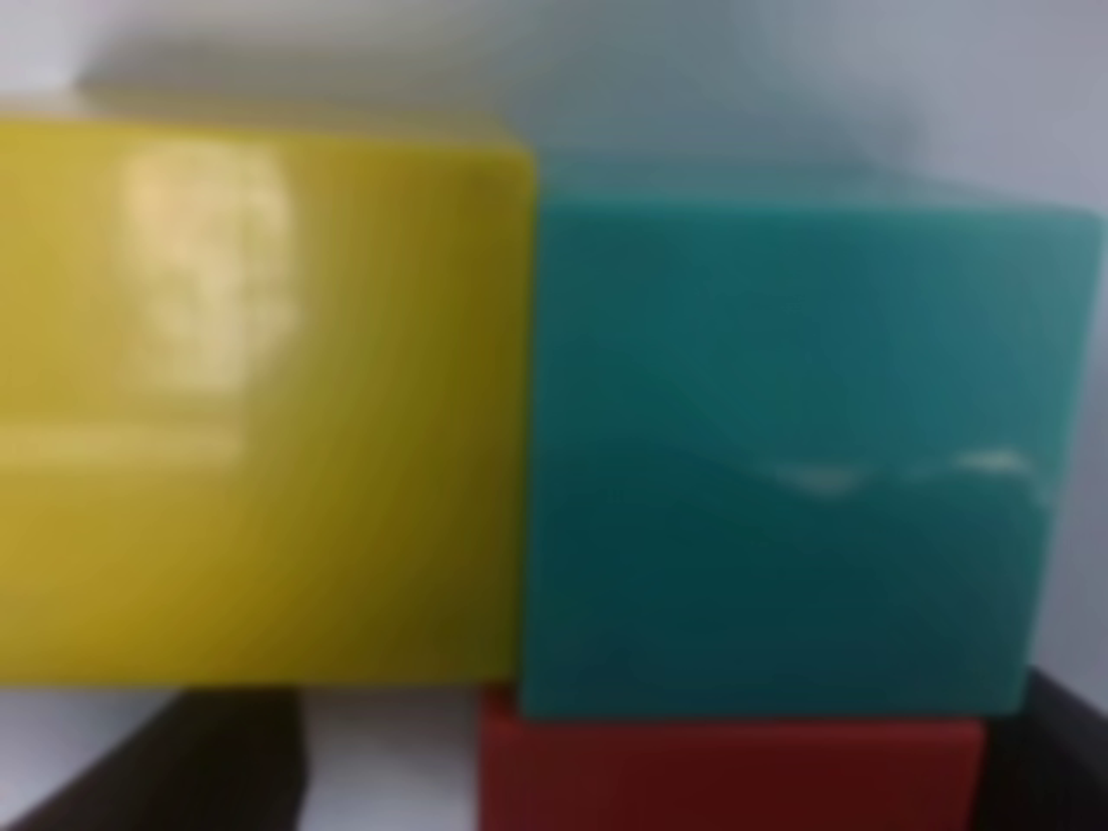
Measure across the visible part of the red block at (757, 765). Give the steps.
Physical size ≈ 4.4 cm
Opposite edges: (480, 765), (979, 765)
Apparent size = 979 - 480 = 499 px
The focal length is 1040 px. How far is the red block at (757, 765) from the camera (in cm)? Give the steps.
Depth = focal length × physical size / apparent size = 1040 × 4.4 / 499 = 9.2 cm
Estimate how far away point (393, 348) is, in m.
0.08
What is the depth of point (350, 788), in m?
0.13
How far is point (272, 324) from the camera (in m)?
0.08
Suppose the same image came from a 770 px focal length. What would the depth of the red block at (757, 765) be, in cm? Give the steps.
Depth = focal length × physical size / apparent size = 770 × 4.4 / 499 = 6.8 cm
